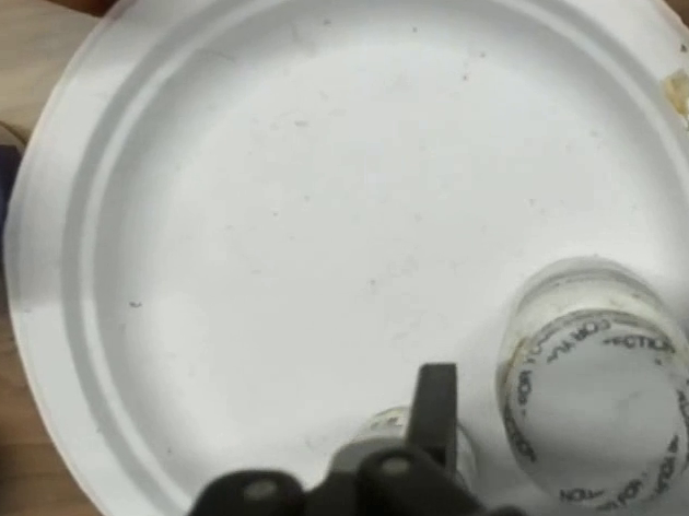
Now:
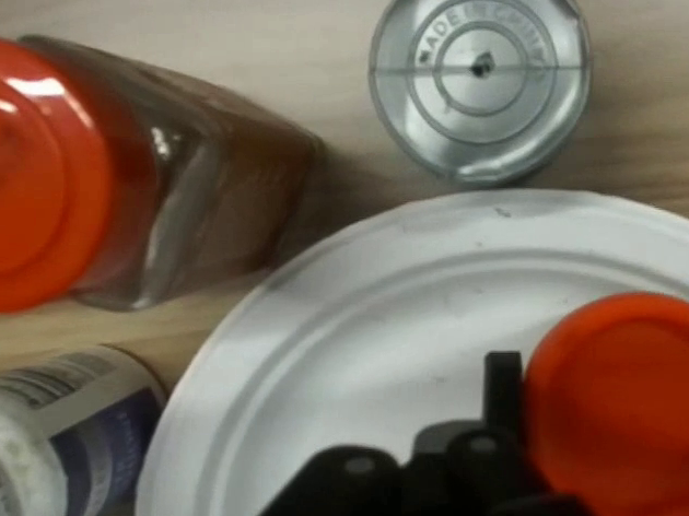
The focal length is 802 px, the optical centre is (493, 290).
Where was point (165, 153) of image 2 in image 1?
out of view
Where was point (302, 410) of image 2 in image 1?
[166, 158]
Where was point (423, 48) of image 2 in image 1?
out of view
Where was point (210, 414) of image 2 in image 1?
[69, 154]
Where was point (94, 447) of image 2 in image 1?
out of view
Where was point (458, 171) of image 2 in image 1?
out of view
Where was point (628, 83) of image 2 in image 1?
out of view
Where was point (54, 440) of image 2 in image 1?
out of view
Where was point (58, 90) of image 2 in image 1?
out of view
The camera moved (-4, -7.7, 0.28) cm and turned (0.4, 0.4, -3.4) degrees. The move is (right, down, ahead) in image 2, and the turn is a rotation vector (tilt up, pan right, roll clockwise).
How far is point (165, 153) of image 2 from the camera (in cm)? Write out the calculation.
Same point in image 1: out of view, so can't triangulate
Depth ≈ 14.1 cm
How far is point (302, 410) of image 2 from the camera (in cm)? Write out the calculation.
Same point in image 1: (166, 158)
Lens distortion: small
With the camera's turn undone = (166, 158) rotated by (-0.4, -0.4, 3.4) degrees = (168, 144)
Shift in y = 144 - 410 = -266 px
Pixels from centre = 144 - 290 = -146 px
Depth = (focal length · move down - pixels from centre · move ahead) / shift = (802 · (-7.7) - (-146) · 0.28) / (-266) = (-6175.4 - (-40.88)) / (-266) = -6134.52 / (-266) = 23.1 cm
